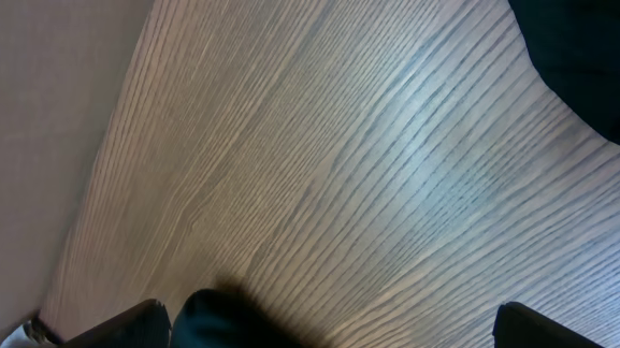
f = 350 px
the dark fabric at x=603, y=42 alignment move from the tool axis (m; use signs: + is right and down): 0.170, -0.067
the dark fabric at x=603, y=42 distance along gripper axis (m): 0.165
